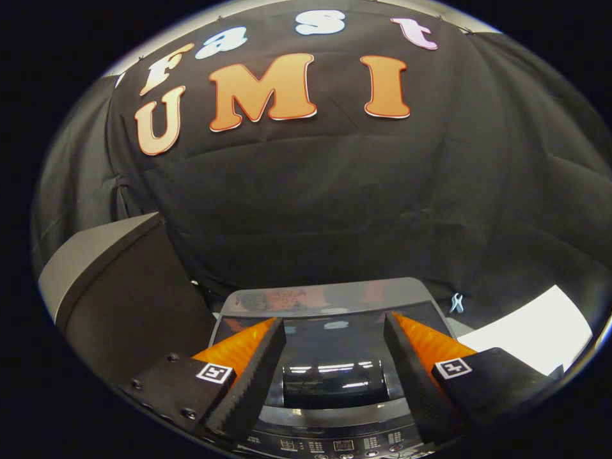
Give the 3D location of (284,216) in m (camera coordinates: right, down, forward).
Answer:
(-0.081, -0.057, 0.792)

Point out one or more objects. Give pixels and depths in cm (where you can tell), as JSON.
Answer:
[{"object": "small top-loading washing machine", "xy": [328, 300]}, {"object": "white sheet", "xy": [533, 335]}, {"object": "small pale clip", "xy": [456, 302], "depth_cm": 95.5}]

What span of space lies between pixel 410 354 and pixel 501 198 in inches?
37.72

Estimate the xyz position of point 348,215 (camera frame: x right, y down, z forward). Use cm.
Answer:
(15.5, -6.2, 76.6)

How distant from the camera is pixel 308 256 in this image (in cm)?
87.9

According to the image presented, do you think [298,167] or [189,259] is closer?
[298,167]

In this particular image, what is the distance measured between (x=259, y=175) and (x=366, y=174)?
37.7cm

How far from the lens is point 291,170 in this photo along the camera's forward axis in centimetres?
69.8

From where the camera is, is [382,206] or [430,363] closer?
[430,363]

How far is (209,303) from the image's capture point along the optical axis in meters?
1.267

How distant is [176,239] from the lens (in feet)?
3.144

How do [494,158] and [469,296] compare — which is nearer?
[494,158]

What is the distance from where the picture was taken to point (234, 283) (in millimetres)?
1051

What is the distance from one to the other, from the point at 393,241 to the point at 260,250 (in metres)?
0.568

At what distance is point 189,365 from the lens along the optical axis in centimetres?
6.6

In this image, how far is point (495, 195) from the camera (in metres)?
0.612

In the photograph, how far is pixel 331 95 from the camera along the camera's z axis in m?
0.550

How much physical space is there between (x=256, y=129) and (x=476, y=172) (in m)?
0.856
